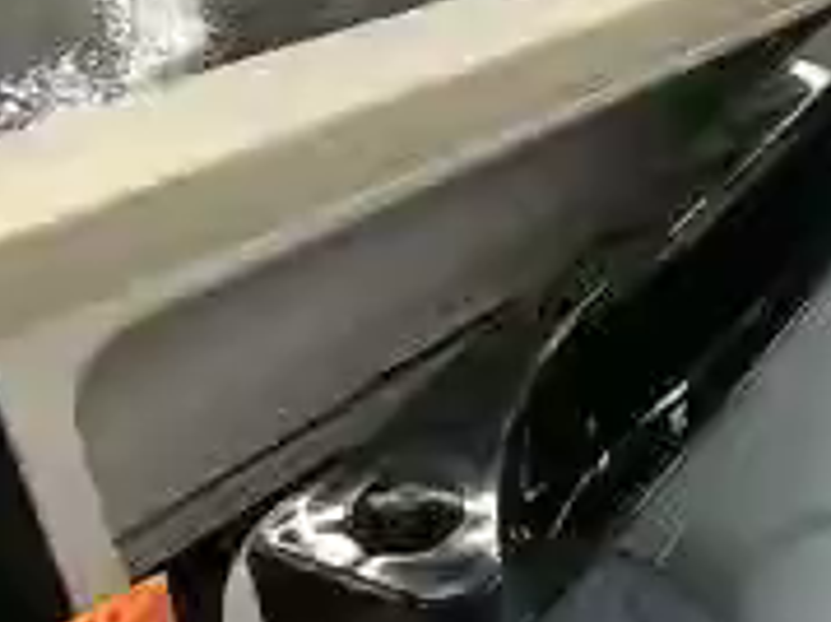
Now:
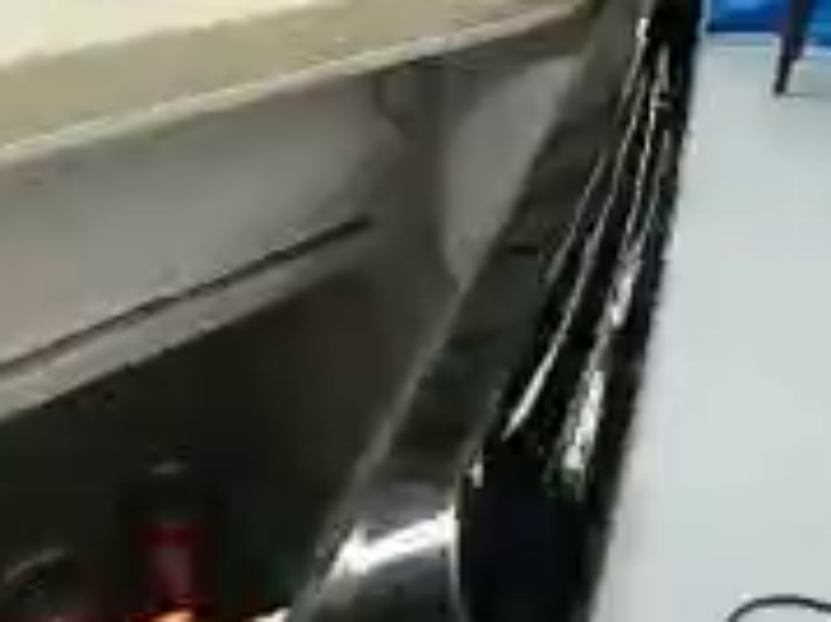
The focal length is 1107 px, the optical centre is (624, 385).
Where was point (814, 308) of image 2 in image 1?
out of view
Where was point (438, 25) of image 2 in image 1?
out of view
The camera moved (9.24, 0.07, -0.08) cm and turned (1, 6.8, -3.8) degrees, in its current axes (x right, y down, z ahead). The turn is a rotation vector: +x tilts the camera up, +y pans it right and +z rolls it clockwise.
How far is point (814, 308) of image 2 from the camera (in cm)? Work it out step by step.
Same point in image 1: out of view, so can't triangulate
Estimated depth ≈ 204.7 cm
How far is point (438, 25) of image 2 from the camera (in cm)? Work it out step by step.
Same point in image 1: out of view, so can't triangulate
Estimated depth ≈ 41.7 cm
